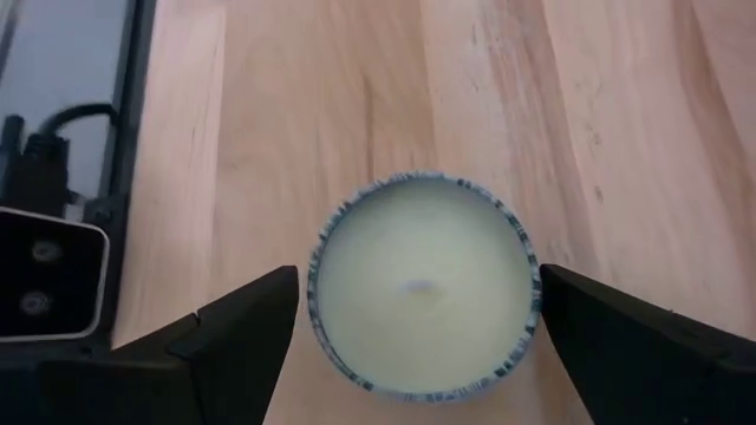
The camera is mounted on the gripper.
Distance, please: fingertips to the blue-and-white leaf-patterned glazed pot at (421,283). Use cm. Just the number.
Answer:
0.4
